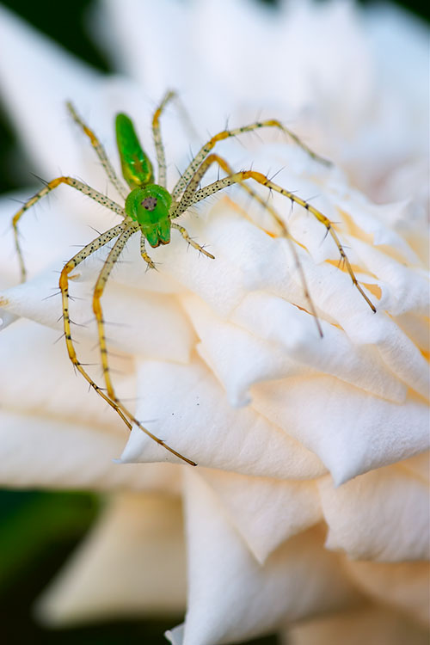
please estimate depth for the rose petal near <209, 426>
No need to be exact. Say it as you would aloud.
One hundred two millimetres
